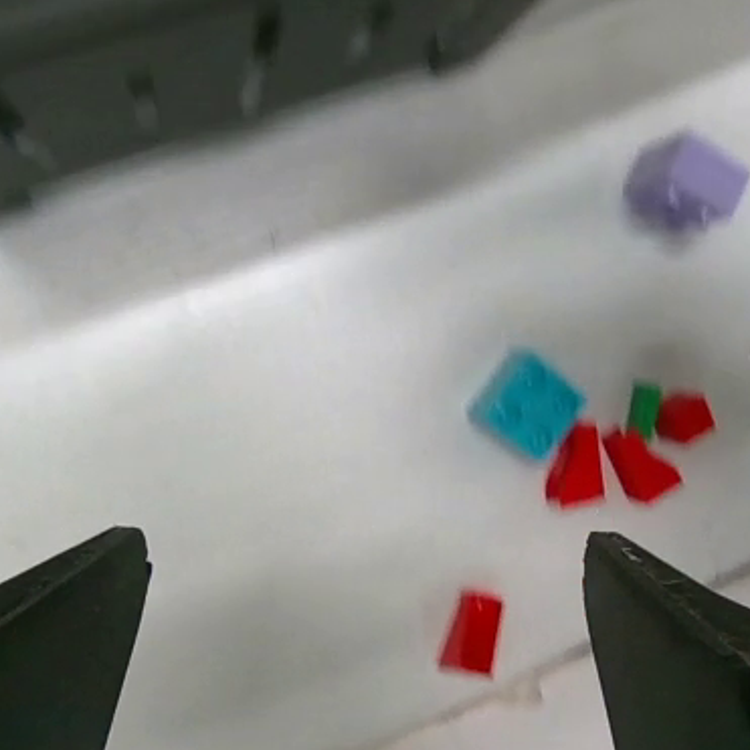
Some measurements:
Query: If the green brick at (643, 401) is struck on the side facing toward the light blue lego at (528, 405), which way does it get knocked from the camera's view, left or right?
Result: right
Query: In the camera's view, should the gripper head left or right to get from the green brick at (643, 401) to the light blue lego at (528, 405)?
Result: left
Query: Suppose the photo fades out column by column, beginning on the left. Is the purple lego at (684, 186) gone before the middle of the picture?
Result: no
